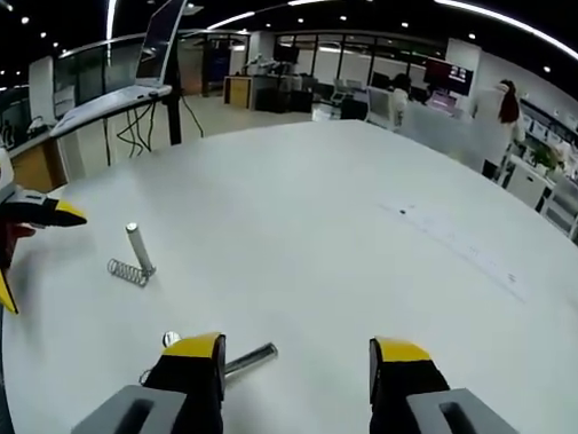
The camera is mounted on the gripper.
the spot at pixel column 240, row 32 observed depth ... 191.0 inches
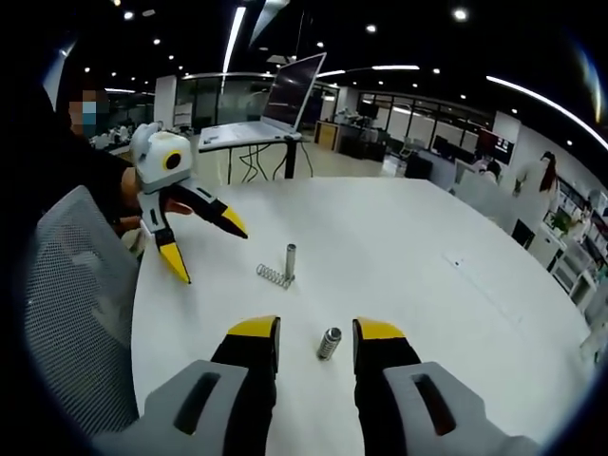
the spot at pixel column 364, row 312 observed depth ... 9.8 inches
